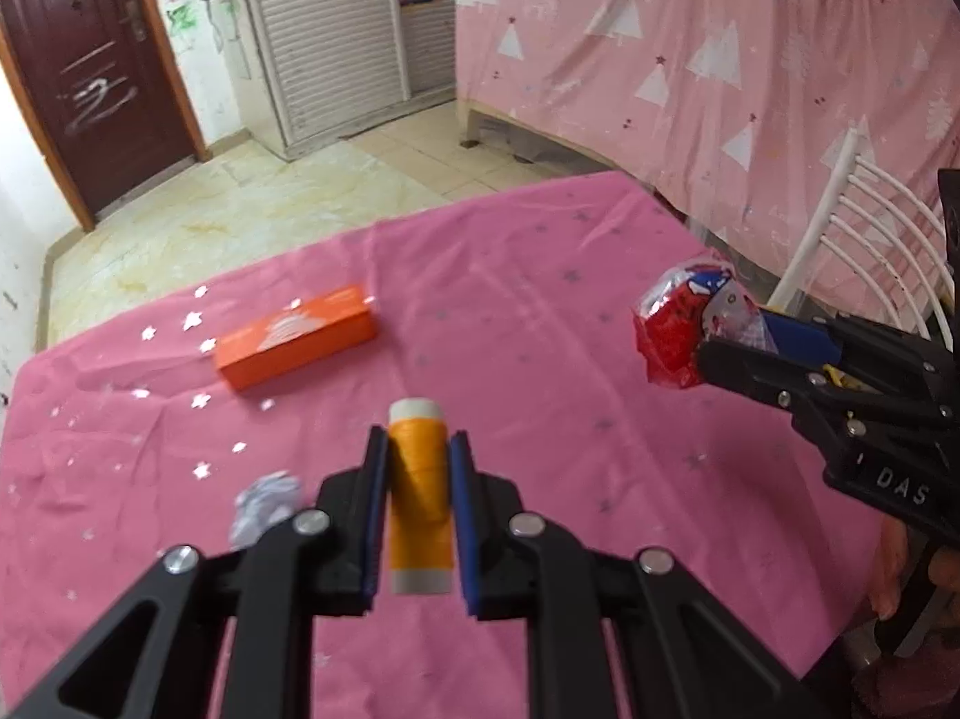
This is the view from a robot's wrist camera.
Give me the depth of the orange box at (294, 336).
Depth: 22 cm.
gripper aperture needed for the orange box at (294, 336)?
It's about 3 cm across.
